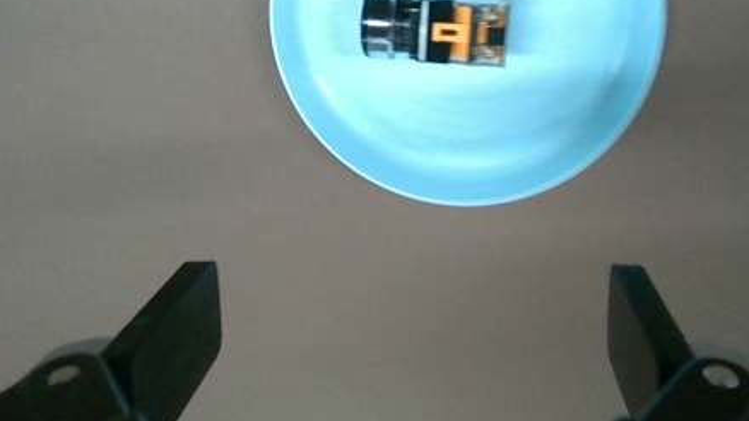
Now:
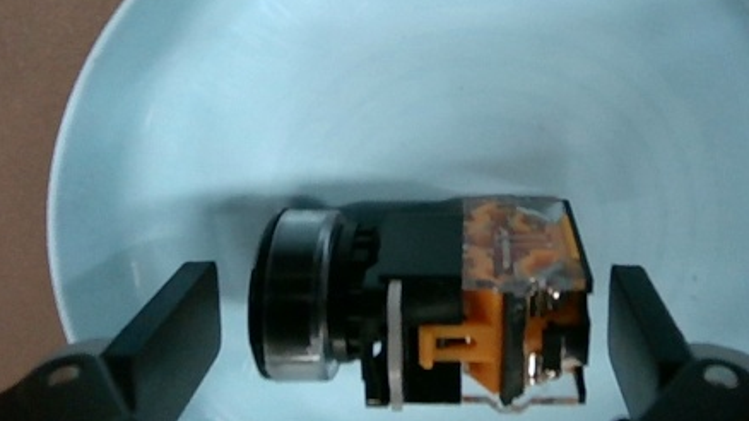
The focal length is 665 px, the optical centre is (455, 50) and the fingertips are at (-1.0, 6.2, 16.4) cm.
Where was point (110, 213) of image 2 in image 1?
out of view
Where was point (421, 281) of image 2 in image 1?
[436, 1]
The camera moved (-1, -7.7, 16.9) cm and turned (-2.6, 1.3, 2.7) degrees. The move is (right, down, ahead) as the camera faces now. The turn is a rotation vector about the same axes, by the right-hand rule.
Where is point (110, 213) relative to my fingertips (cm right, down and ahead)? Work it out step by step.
In image 1: out of view, so can't triangulate
Estimated depth ≈ 14.5 cm
Right of the camera = (x - centre x) · depth / focal length = (110 - 455) · 14.5 / 665 = -7.5 cm
Down from the camera = (y - centre y) · depth / focal length = (213 - 50) · 14.5 / 665 = 3.6 cm
From the fingertips = (right, down, depth) - fingertips = (-7.5, 3.6, 14.5) - (-1.0, 6.2, 16.4) = (-6.5, -2.6, -1.9) cm
If I closed now, would that point be between the fingertips? no
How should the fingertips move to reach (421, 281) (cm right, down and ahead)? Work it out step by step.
In image 1: (436, 1)
Lens distortion: small
Without the rotation = (436, 1) rotated by (2.6, -1.3, -2.7) degrees = (418, -28)
Disparity in y = -28 - 281 = -309 px
Pixels from centre = -28 - 50 = -78 px
Depth = (focal length · move down - pixels from centre · move ahead) / disparity = (665 · (-7.7) - (-78) · 16.9) / (-309) = (-5120.5 - (-1318.2)) / (-309) = -3802.3 / (-309) = 12.3 cm
Right of the camera = (x - centre x) · depth / focal length = (421 - 455) · 12.3 / 665 = -0.6 cm
Down from the camera = (y - centre y) · depth / focal length = (281 - 50) · 12.3 / 665 = 4.3 cm
From the fingertips = (right, down, depth) - fingertips = (-0.6, 4.3, 12.3) - (-1.0, 6.2, 16.4) = (0.4, -1.9, -4.1) cm
If I closed now, would that point be between the fingertips? no
